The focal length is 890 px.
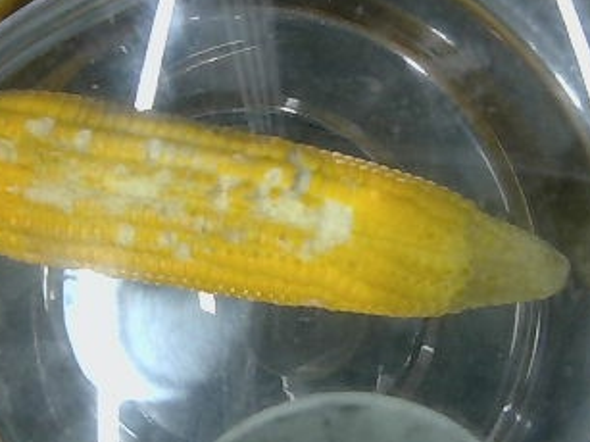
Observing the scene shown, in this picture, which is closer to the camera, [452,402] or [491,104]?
[491,104]

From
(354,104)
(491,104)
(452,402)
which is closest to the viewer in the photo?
(491,104)

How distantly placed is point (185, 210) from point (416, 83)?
0.250 ft

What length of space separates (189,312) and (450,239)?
100 millimetres

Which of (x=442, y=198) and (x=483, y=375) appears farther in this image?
(x=483, y=375)

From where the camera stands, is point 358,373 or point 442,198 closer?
point 442,198

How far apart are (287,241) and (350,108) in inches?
2.03

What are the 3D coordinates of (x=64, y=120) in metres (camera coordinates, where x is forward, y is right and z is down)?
(0.249, -0.064, -0.028)

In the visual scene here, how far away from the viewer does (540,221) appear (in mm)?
261

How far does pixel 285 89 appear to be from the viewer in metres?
0.265

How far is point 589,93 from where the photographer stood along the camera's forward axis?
214mm

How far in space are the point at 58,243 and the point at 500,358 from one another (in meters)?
0.142

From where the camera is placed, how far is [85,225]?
24.8cm

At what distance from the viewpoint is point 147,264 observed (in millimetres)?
253

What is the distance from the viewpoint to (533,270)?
0.848 ft

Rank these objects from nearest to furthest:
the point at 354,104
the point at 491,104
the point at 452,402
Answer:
the point at 491,104 → the point at 354,104 → the point at 452,402

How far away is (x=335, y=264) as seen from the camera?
0.248 m

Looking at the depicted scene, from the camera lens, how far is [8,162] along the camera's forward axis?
24.5 centimetres

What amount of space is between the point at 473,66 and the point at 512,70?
13mm

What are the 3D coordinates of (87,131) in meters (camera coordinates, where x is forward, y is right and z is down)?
(0.249, -0.058, -0.025)

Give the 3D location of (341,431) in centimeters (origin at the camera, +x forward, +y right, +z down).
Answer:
(15.6, 0.8, 3.7)

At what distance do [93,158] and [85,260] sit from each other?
0.030 meters

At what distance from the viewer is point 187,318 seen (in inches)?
11.97
